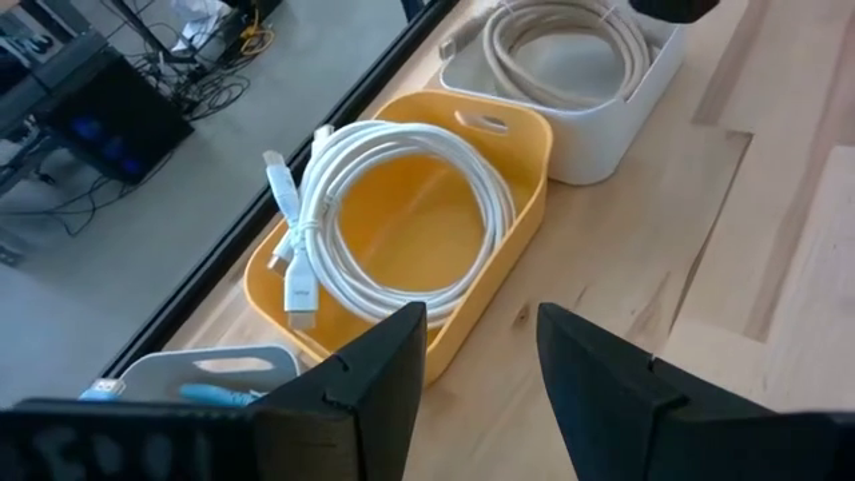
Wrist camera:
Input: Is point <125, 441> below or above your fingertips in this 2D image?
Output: In the 2D image, point <125, 441> is below the fingertips.
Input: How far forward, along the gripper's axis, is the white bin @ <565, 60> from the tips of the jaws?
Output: Roughly 346mm.
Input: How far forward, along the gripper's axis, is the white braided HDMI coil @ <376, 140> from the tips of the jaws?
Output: Roughly 208mm.
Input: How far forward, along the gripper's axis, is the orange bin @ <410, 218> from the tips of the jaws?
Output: Roughly 267mm.
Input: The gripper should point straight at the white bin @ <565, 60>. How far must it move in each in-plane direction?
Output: 116mm right and 79mm up, roughly.
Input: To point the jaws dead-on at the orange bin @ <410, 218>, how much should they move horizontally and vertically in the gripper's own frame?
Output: It's 29mm left and 53mm down in the gripper's frame.
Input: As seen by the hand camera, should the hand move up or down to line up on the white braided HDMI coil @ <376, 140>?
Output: Move up in the image.
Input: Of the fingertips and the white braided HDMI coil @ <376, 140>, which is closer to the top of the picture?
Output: The white braided HDMI coil @ <376, 140> is closer to the top edge than the fingertips.
